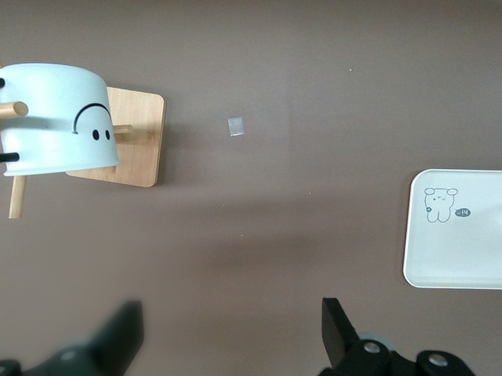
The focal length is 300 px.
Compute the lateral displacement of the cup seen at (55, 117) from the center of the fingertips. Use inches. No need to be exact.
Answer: About 6 inches to the left, I think.
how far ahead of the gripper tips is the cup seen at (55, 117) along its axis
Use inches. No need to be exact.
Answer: 4 inches or so.
